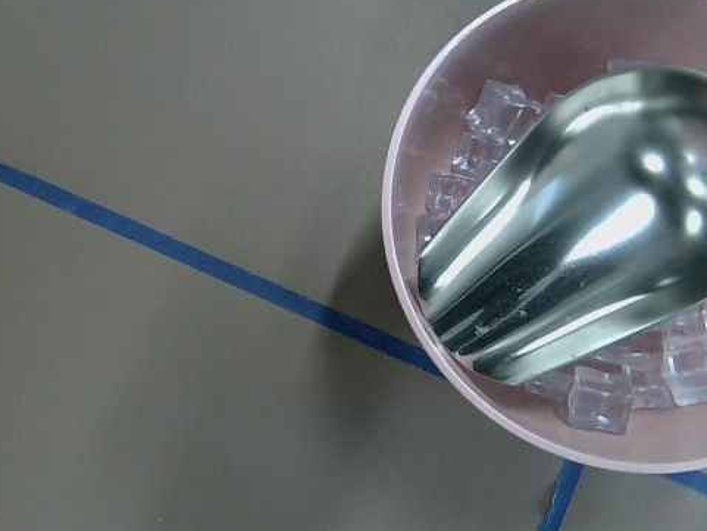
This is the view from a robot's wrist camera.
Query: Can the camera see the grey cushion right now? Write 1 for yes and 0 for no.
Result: 0
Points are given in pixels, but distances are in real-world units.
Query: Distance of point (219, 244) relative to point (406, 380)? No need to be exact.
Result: about 120mm
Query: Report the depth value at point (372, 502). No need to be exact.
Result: about 336mm
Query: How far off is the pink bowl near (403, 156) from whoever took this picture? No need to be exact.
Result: about 285mm
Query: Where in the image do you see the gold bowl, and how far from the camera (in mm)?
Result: I don't see the gold bowl anywhere in the frame.
